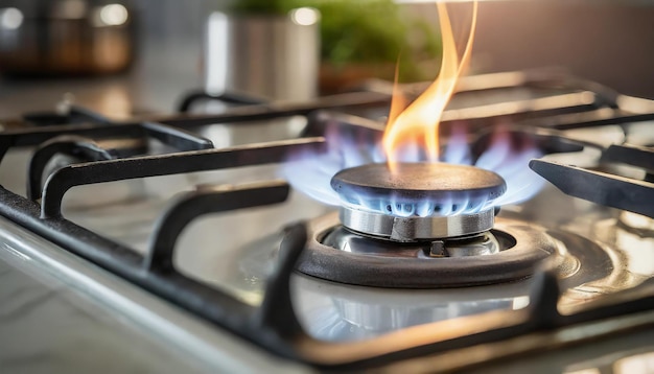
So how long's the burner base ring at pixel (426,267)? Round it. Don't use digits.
Twelve centimetres
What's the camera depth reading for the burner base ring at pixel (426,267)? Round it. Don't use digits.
Sixty-two centimetres
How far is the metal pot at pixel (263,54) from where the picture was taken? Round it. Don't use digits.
One hundred fourteen centimetres
